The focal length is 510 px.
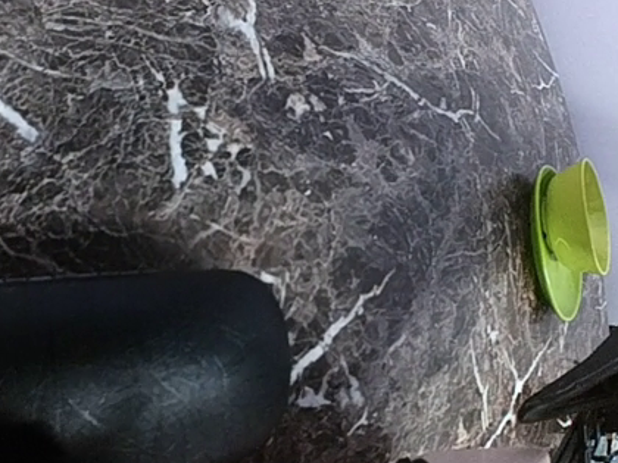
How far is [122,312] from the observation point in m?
0.115

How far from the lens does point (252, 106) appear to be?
208 mm

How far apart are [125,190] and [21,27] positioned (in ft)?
0.220

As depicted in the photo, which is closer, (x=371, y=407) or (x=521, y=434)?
(x=371, y=407)

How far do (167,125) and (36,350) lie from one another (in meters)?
0.102

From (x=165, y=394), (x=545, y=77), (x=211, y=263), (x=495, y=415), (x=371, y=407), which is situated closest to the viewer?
(x=165, y=394)

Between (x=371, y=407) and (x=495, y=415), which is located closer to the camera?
(x=371, y=407)

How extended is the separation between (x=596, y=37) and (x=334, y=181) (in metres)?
0.697

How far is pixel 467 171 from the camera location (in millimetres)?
353

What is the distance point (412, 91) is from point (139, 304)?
24.8 centimetres

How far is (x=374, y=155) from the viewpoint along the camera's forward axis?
26.8 centimetres

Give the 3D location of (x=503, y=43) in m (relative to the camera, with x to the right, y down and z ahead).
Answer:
(0.214, -0.198, 0.492)

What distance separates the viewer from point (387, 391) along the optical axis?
0.807ft

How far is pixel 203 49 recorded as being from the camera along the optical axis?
7.62 inches

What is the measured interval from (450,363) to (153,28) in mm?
246

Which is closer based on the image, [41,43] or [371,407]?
[41,43]

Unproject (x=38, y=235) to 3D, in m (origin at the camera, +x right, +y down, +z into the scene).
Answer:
(-0.080, 0.002, 0.135)

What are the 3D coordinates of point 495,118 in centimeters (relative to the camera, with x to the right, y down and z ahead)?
(16.5, -9.7, 41.7)

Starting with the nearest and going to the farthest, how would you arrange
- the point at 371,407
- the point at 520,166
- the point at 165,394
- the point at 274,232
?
the point at 165,394, the point at 274,232, the point at 371,407, the point at 520,166

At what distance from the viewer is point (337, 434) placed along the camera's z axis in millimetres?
215

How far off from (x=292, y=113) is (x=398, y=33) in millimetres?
138

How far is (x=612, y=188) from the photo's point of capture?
707 mm

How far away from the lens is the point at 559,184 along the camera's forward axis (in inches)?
17.12
